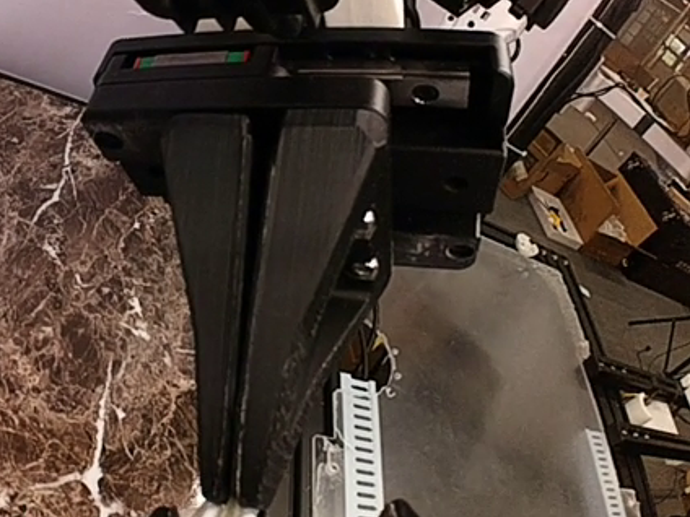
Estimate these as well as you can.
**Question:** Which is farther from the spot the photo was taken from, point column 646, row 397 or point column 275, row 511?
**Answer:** point column 646, row 397

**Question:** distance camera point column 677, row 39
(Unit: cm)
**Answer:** around 421.9 cm

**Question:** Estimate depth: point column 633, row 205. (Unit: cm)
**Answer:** around 317.2 cm

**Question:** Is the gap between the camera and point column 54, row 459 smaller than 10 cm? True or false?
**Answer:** false

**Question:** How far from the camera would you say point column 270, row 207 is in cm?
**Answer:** around 10.4 cm

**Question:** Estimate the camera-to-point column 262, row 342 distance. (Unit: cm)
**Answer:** around 10.1 cm

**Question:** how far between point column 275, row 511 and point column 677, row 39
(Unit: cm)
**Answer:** around 537.9 cm

